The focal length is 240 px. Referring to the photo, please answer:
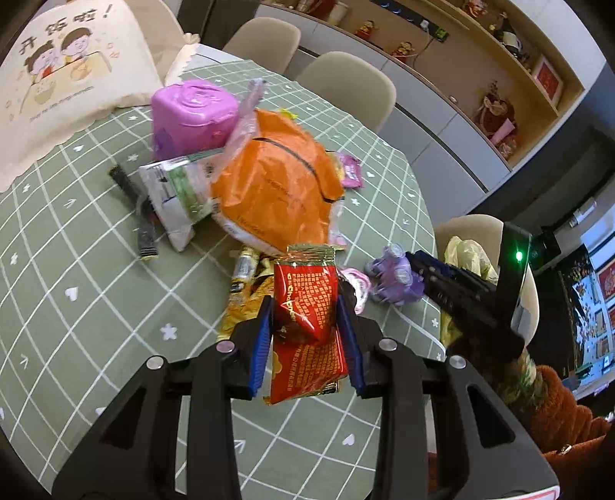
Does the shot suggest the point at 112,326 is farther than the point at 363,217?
No

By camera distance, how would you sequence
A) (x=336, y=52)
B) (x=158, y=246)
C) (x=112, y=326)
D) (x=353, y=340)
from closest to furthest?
1. (x=353, y=340)
2. (x=112, y=326)
3. (x=158, y=246)
4. (x=336, y=52)

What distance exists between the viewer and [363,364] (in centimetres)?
6.8

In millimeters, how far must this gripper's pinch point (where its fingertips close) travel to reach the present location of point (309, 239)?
105

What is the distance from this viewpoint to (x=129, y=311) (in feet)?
0.503

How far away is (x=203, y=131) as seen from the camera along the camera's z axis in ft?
0.621

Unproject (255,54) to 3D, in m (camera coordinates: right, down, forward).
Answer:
(-0.243, -0.931, 0.851)

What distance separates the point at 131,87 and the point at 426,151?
123.0 cm

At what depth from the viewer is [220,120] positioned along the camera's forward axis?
19.5 centimetres

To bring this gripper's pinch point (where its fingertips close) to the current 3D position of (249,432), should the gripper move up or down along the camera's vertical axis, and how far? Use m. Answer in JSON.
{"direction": "down", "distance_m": 0.119}

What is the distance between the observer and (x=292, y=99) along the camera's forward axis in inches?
18.28

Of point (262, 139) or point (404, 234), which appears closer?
point (262, 139)

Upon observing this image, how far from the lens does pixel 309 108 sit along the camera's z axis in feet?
1.542

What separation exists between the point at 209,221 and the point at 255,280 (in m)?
0.087

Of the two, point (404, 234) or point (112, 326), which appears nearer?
point (112, 326)

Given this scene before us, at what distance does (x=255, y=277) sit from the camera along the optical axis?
19.5 centimetres

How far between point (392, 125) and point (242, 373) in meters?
1.264

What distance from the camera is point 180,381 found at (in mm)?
61

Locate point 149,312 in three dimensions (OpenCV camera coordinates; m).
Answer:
(-0.131, 0.057, 0.162)

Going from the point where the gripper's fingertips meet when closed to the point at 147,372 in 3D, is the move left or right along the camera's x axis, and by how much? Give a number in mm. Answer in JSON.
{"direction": "left", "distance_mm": 51}

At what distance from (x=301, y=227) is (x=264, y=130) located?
95 mm

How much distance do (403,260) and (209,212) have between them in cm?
21.7

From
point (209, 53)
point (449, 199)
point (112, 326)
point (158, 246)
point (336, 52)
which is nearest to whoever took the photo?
point (112, 326)

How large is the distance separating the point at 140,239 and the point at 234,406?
15.9 centimetres

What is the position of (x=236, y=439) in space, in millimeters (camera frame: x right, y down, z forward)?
(-56, 157, 138)

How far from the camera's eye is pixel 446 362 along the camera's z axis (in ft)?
0.204

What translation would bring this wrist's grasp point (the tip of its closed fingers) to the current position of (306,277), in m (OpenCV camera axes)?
(0.001, -0.019, -0.016)
